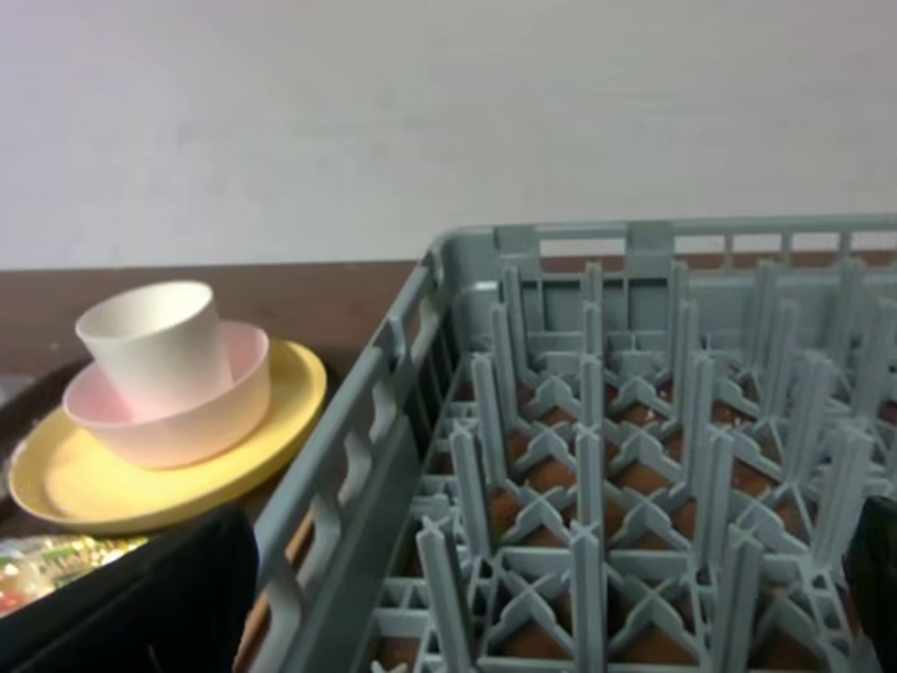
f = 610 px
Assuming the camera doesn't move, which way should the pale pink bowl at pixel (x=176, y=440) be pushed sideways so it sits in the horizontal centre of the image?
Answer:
Right
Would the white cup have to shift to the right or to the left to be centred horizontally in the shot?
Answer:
Right
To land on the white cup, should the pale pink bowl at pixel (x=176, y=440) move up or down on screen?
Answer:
Up
